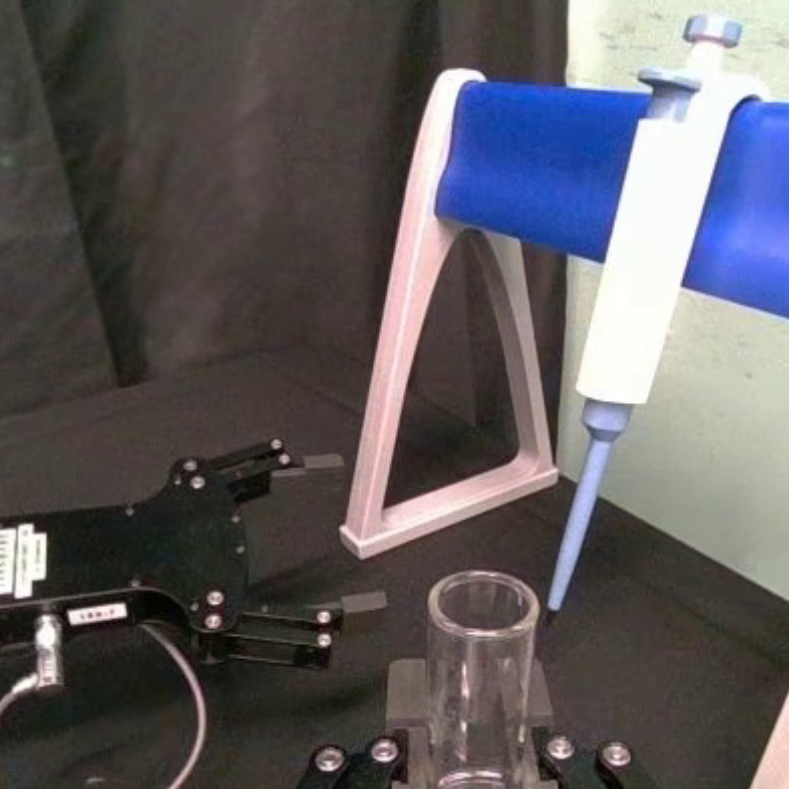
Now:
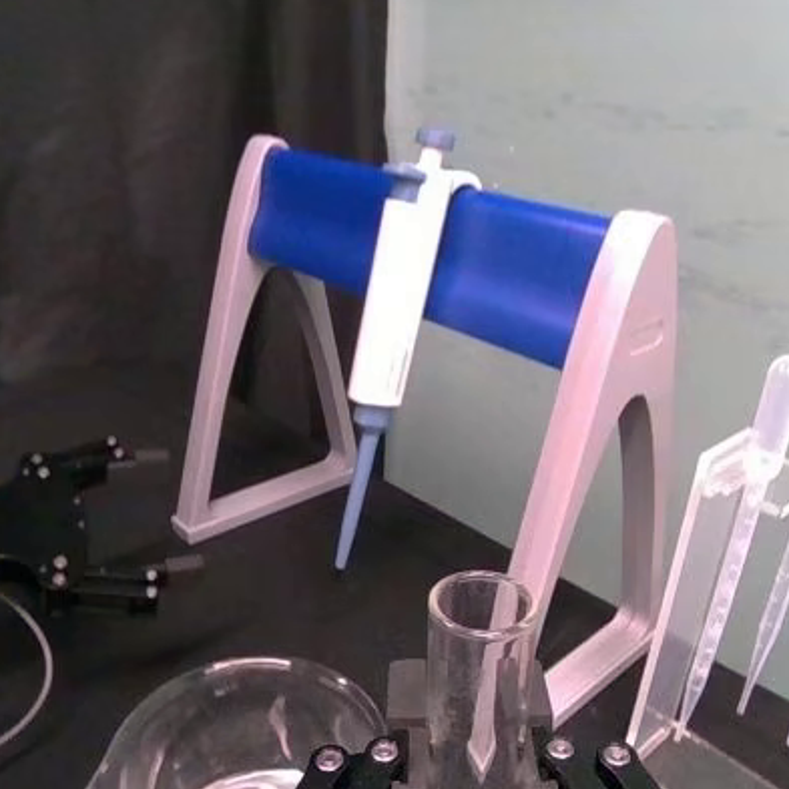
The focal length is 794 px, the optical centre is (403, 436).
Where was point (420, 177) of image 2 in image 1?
[693, 85]
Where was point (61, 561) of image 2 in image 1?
[216, 597]
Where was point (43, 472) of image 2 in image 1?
[197, 482]
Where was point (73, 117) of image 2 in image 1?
[234, 81]
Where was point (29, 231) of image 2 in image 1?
[188, 209]
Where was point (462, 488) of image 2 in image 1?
[652, 490]
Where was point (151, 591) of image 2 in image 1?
[323, 639]
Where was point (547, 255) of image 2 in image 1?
out of view
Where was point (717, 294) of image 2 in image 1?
out of view
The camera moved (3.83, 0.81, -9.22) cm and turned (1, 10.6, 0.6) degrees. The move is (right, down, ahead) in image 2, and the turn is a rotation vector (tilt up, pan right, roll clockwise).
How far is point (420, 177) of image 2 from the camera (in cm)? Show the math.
In image 1: (693, 85)
Lens distortion: small
Corrected for the turn = (693, 85) rotated by (-1, -10.6, -0.6) degrees = (531, 115)
Disparity in x = 531 - 420 = 111 px
Pixels from centre = 531 - 403 = 128 px
Depth = (focal length × move right - pixels from centre × move ahead) / disparity = (794 × 3.83 - 128 × (-9.22)) / 111 = (3041.02 - (-1180.16)) / 111 = 4221.18 / 111 = 38.0 cm
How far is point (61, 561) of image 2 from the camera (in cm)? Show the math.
In image 1: (216, 597)
Lens distortion: small
Corrected for the turn = (216, 597) rotated by (-1, -10.6, -0.6) degrees = (53, 625)
Disparity in y = 625 - 561 = 64 px
Pixels from centre = 625 - 436 = 189 px
Depth = (focal length × move down - pixels from centre × move ahead) / disparity = (794 × 0.81 - 189 × (-9.22)) / 64 = (643.14 - (-1742.58)) / 64 = 2385.72 / 64 = 37.3 cm
